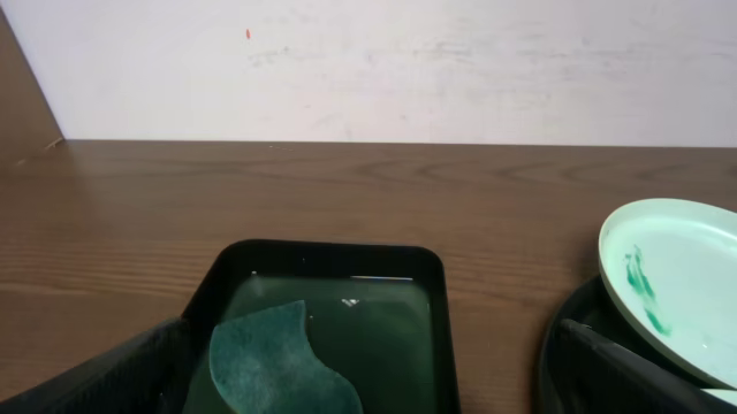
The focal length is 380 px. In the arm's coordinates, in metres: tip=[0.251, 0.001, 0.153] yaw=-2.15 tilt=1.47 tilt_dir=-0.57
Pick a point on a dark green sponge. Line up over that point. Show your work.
Dark green sponge: pixel (272, 378)
Spot straight below the gripper: below the image
Error right in the image ~ -0.066 m
Error up in the image ~ 0.094 m
Image right, in the arm's axes = (cos(yaw), sin(yaw)) = (cos(-2.15), sin(-2.15)) = (-0.547, -0.837)
Image up, in the arm's axes = (-sin(yaw), cos(yaw)) = (0.837, -0.547)
Move = error right * image right + error up * image up = -0.066 * (-0.547, -0.837) + 0.094 * (0.837, -0.547) = (0.115, 0.004) m
New position = tip + move = (0.251, 0.001) + (0.115, 0.004) = (0.366, 0.005) m
Length of the move = sqrt(0.115**2 + 0.004**2) = 0.115 m
Lined up to begin with (within 0.02 m)? 0.115 >= 0.02, so no
